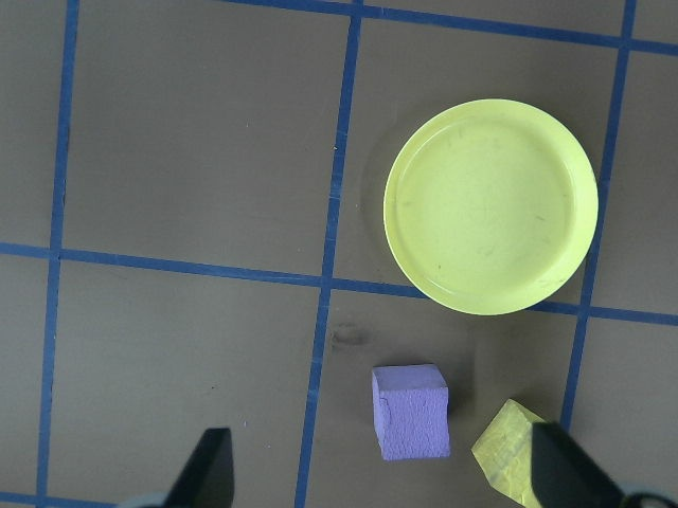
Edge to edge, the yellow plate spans 7.3 inches.
